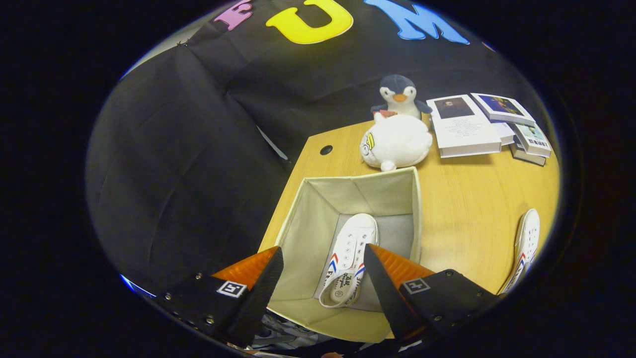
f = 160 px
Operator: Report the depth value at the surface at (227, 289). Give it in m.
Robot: around 0.061 m
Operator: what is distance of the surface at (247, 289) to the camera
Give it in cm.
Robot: around 6.9 cm
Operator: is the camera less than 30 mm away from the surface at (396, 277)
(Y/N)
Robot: N
